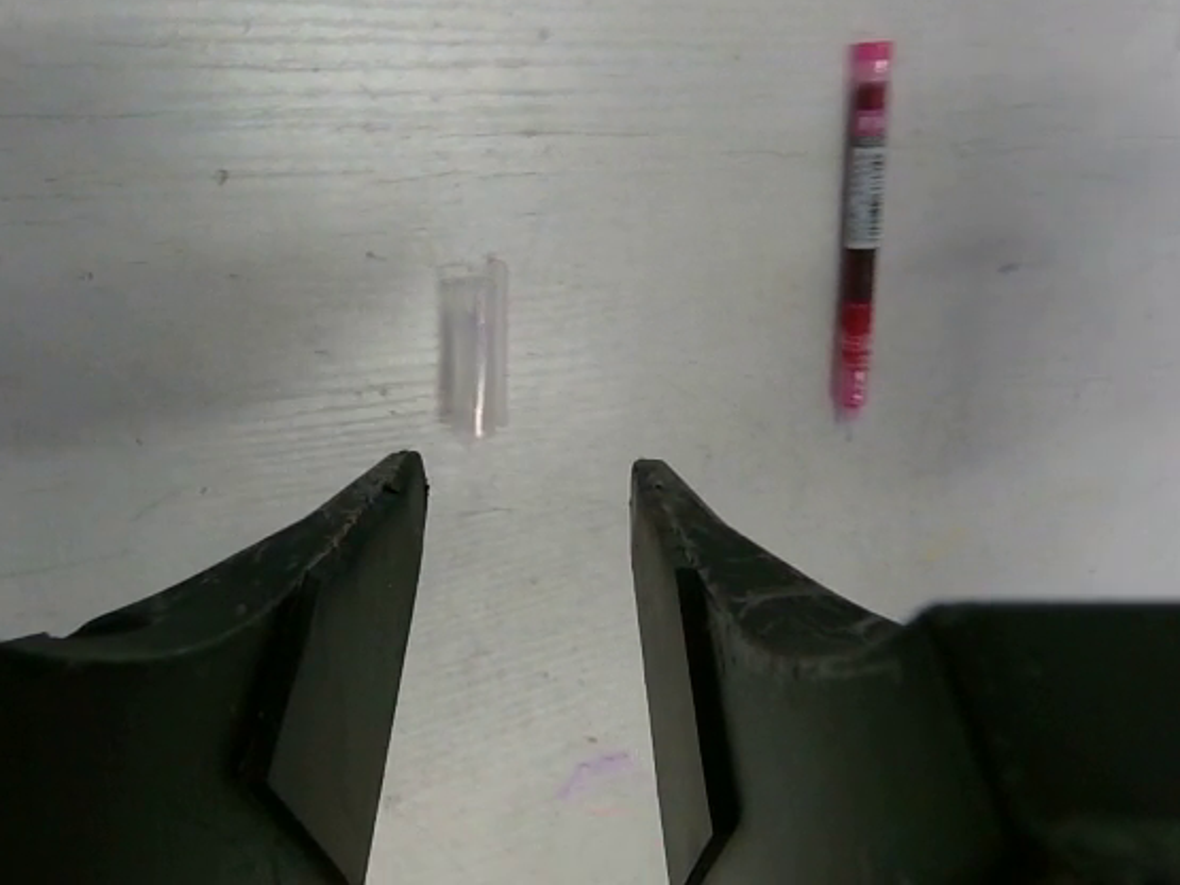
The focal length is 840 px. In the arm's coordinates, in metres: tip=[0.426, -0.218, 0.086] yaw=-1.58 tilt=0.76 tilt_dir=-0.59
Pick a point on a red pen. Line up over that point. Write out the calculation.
Red pen: at (870, 56)
Spot straight below the gripper: (406, 384)
Offset right in the image ~ 0.136 m
Offset up in the image ~ 0.082 m
Image right, in the arm's axes = (cos(yaw), sin(yaw)) = (cos(-1.58), sin(-1.58)) = (-0.009, -1.000)
Image up, in the arm's axes = (-sin(yaw), cos(yaw)) = (1.000, -0.009)
Move = offset right * image right + offset up * image up = 0.136 * (-0.009, -1.000) + 0.082 * (1.000, -0.009) = (0.081, -0.137) m
Goal = tip + move = (0.426, -0.218) + (0.081, -0.137) = (0.507, -0.355) m
Length of the move = sqrt(0.081**2 + (-0.137)**2) = 0.159 m
Lined up to begin with (within 0.02 m)? 0.159 >= 0.02, so no
